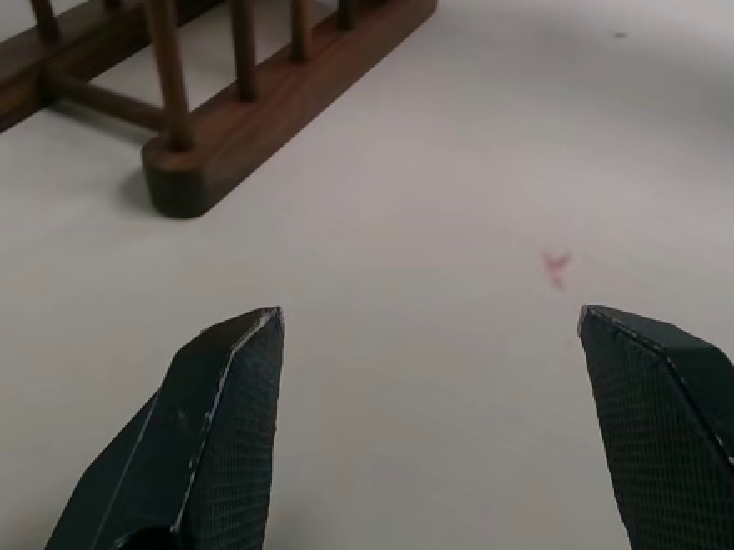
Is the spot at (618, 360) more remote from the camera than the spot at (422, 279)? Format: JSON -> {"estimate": false}
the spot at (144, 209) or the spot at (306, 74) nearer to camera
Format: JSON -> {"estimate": "spot at (144, 209)"}
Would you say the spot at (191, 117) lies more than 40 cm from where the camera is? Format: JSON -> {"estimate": false}
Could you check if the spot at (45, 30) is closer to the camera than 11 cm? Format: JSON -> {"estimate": false}
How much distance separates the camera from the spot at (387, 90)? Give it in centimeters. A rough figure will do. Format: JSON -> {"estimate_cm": 29}
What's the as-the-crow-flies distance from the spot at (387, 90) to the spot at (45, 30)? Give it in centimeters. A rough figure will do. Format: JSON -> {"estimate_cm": 14}
